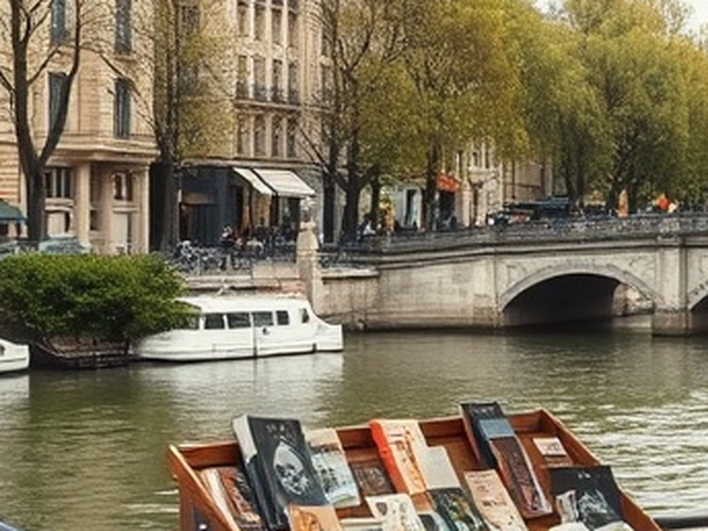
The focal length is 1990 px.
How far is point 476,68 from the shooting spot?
57.1 meters

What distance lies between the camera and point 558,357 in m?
45.6

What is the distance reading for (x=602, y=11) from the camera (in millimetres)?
66832

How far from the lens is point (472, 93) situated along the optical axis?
57547 millimetres

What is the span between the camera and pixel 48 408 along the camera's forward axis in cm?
3310

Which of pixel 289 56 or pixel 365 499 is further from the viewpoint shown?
pixel 289 56

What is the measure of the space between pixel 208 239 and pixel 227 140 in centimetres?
834

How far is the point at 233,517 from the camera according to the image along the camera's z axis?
4276mm

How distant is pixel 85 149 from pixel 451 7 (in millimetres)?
11537

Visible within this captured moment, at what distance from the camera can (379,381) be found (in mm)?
38250

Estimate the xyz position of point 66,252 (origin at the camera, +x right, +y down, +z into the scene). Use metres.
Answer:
(-6.57, -0.30, 46.73)

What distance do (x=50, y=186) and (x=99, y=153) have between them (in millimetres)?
1755

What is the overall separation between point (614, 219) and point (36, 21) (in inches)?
660

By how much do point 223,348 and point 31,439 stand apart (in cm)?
1478

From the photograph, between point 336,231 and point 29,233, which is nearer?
point 29,233

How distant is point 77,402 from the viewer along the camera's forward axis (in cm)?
3417

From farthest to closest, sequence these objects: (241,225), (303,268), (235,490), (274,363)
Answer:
(241,225) → (303,268) → (274,363) → (235,490)

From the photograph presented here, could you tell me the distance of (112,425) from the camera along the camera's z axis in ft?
100

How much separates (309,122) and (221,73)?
556 inches

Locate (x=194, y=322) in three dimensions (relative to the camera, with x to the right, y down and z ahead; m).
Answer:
(-3.42, 1.23, 43.55)

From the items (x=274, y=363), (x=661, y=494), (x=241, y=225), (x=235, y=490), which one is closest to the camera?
(x=235, y=490)

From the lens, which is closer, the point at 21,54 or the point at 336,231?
the point at 21,54

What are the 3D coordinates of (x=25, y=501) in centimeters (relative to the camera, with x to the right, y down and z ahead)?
(-365, 264, 2268)
